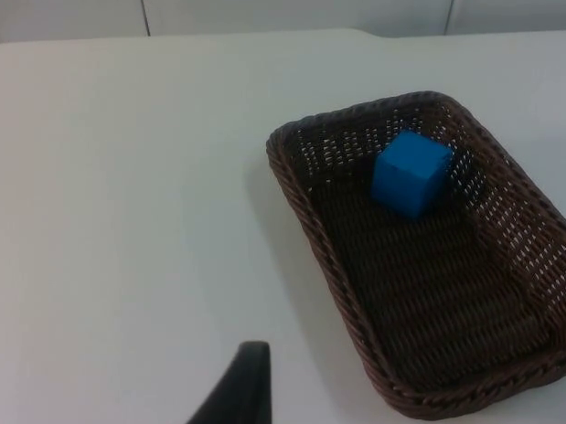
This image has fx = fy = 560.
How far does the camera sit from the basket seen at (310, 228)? 438 mm
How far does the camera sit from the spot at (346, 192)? 543 mm
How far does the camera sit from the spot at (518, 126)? 623 mm
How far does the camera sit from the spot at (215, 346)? 439 mm
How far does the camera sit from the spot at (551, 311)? 440 mm
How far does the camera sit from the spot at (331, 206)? 531 mm
